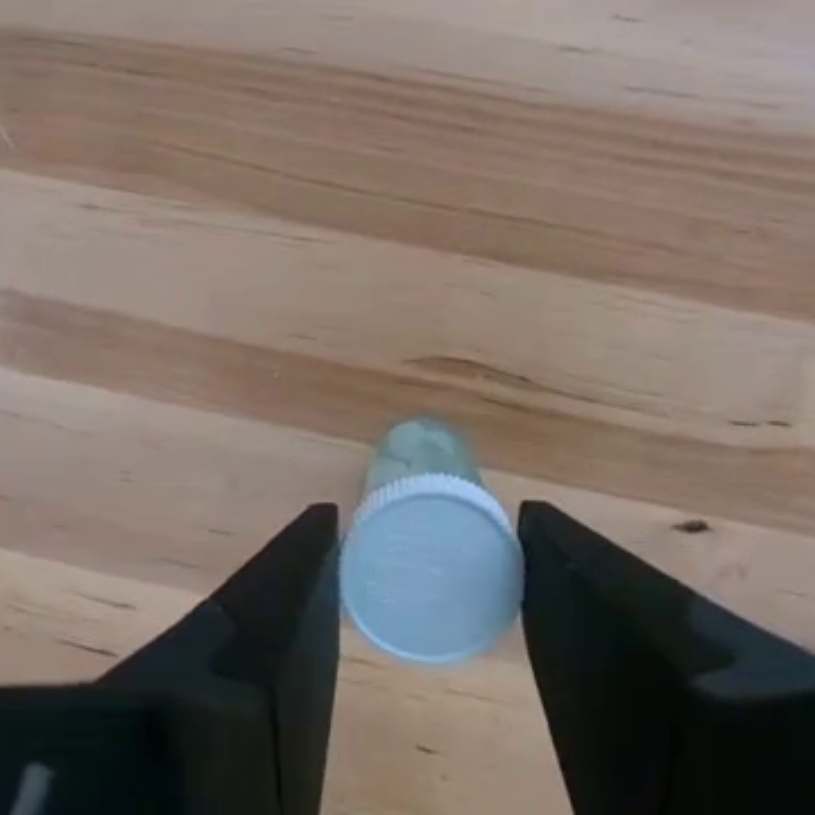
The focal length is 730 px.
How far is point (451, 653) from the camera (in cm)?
9.6
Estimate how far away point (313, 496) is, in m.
0.168
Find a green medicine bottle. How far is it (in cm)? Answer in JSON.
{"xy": [426, 555], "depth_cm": 9.4}
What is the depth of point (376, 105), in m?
0.153
